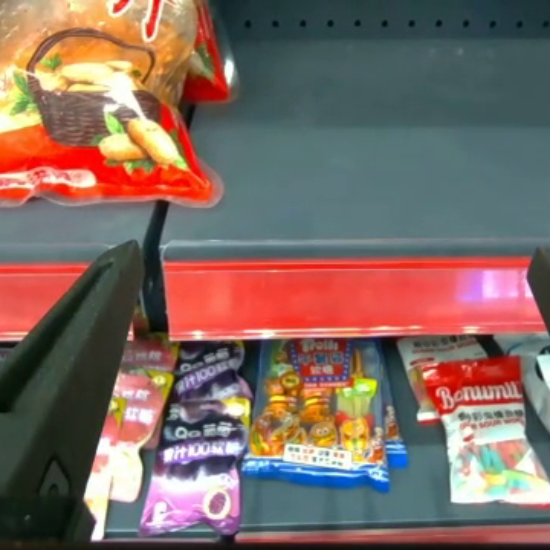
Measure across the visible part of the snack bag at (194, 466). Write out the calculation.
True size: about 8.9 cm
Edges: (156, 463), (237, 470)
Size in pixels = sqrt((237 - 156)^2 + (470 - 463)^2) = 81 px
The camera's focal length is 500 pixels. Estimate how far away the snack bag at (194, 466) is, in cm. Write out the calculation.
Distance = focal length * true size / size in pixels = 500 * 8.9 / 81 = 54.9 cm
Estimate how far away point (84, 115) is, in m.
0.23
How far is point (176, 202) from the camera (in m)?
0.24
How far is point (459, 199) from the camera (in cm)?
25.8
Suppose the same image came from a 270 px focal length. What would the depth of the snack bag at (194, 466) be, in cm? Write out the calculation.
Distance = focal length * true size / size in pixels = 270 * 8.9 / 81 = 29.7 cm
